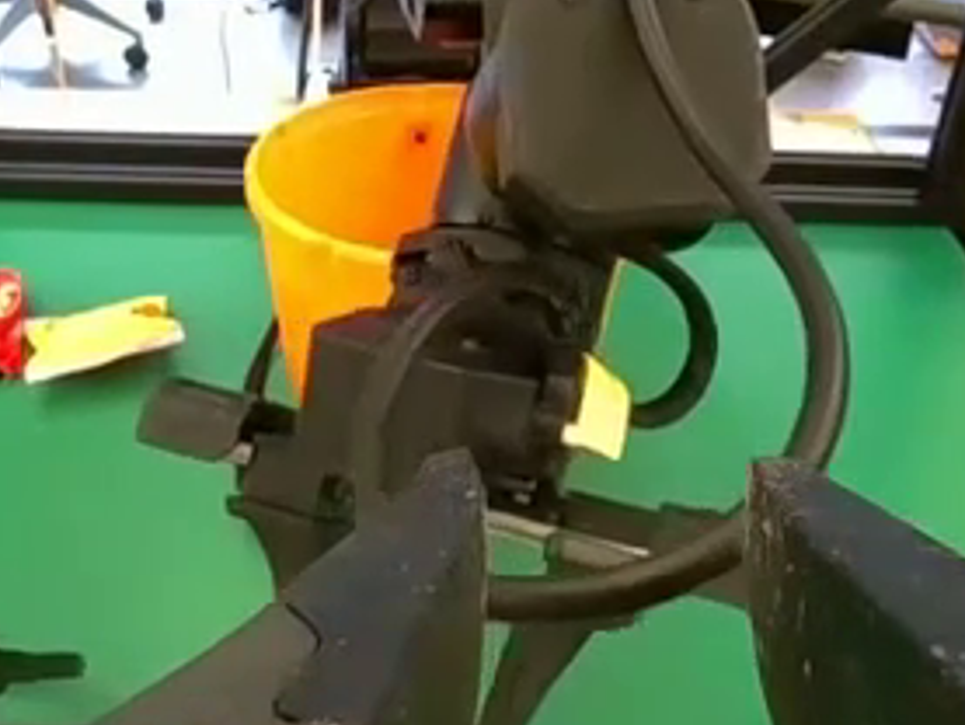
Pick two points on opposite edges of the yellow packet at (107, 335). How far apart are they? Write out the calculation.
True span ~ 7.3 cm
Edge pixels: (34, 350), (177, 322)
Span in the image = sqrt((177 - 34)**2 + (350 - 322)**2) = 146 px
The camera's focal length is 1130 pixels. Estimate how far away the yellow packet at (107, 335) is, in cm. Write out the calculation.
Depth = focal length * true span / span in the image = 1130 * 7.3 / 146 = 56.5 cm
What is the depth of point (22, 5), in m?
2.831
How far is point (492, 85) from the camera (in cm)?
25.4
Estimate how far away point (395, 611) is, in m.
0.073
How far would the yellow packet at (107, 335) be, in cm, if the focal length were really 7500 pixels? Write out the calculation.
Depth = focal length * true span / span in the image = 7500 * 7.3 / 146 = 375.0 cm
